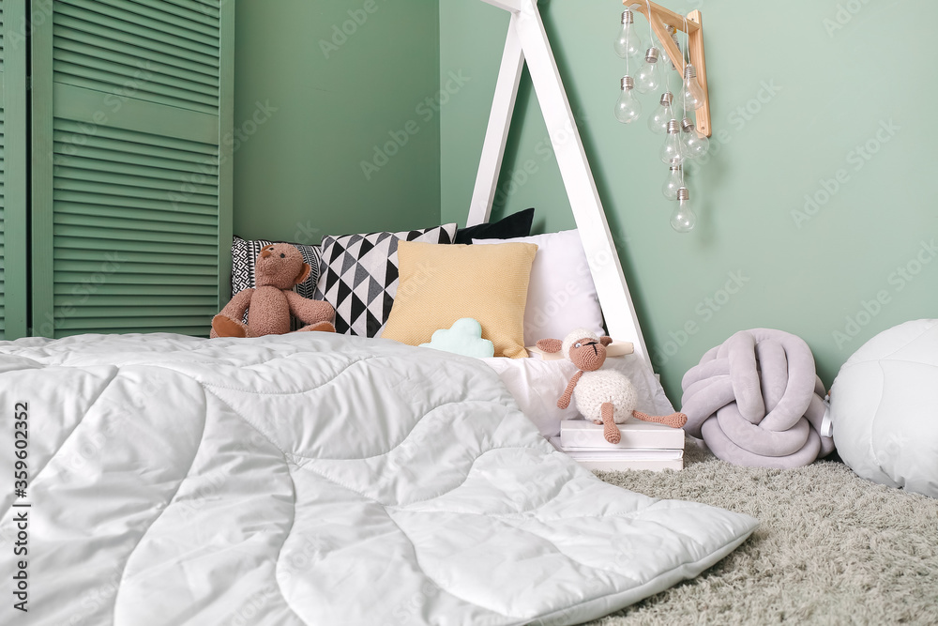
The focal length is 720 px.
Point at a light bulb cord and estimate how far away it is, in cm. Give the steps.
Location: (687, 81)
Edges: (683, 186), (687, 17)
Span in the image = √((687 - 683)² + (186 - 17)²) = 169 px
Actual span ≈ 50.9 cm
Depth = focal length × actual span / span in the image = 720 × 50.9 / 169 = 216.9 cm
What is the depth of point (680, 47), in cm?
217.3
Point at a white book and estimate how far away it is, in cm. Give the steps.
Location: (624, 458)
Edges: (553, 446), (683, 462)
Span in the image = √((683 - 553)² + (462 - 446)²) = 131 px
Actual span ≈ 32.9 cm
Depth = focal length × actual span / span in the image = 720 × 32.9 / 131 = 180.8 cm
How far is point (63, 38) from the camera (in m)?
2.266
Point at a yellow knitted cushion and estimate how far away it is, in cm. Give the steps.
Location: (461, 292)
Edges: (394, 297), (525, 290)
Span in the image = √((525 - 394)² + (297 - 290)²) = 131 px
Actual span ≈ 40.5 cm
Depth = focal length × actual span / span in the image = 720 × 40.5 / 131 = 222.6 cm
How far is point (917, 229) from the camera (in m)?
1.728
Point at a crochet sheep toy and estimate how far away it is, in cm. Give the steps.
Location: (599, 385)
Edges: (556, 340), (671, 426)
Span in the image = √((671 - 556)² + (426 - 340)²) = 144 px
Actual span ≈ 38.4 cm
Depth = focal length × actual span / span in the image = 720 × 38.4 / 144 = 192.0 cm
